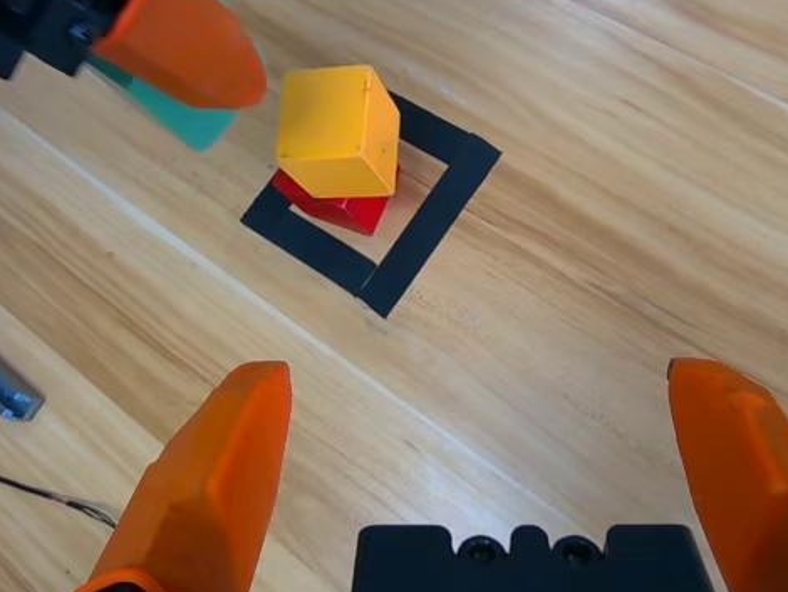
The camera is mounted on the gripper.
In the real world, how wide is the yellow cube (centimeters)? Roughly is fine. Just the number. 5
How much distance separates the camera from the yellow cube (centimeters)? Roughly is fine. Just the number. 26
